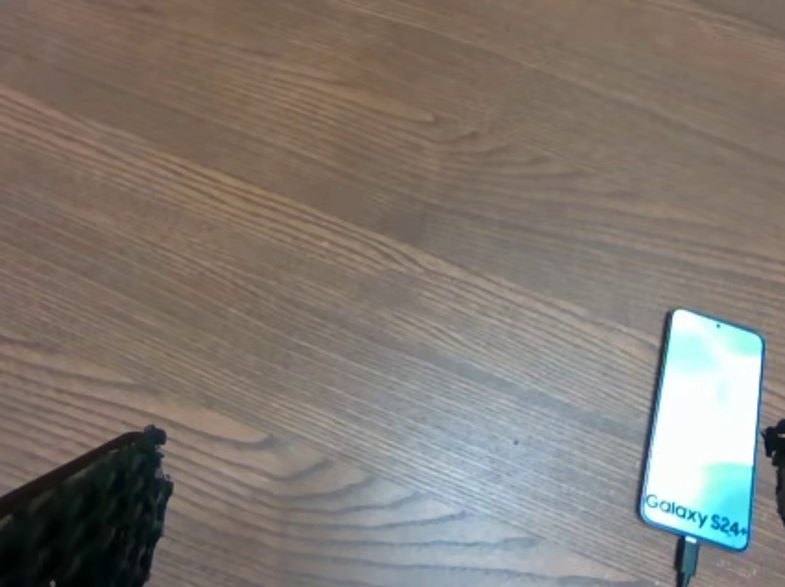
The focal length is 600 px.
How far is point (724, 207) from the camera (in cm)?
50.8
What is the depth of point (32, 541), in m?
0.065
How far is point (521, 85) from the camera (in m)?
0.532
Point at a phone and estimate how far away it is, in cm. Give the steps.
Location: (702, 445)
Endpoints: (693, 536), (718, 320)
Apparent span = sqrt((718 - 693)^2 + (536 - 320)^2) = 217 px
Real span ≈ 15.5 cm
Depth = focal length * real span / apparent span = 600 * 15.5 / 217 = 42.9 cm
